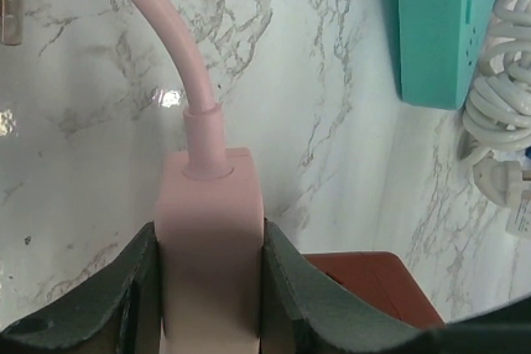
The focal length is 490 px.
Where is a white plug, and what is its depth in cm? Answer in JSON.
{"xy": [500, 181], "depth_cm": 34.0}
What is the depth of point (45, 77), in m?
0.145
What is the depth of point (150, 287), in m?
0.114
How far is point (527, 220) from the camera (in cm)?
46.7
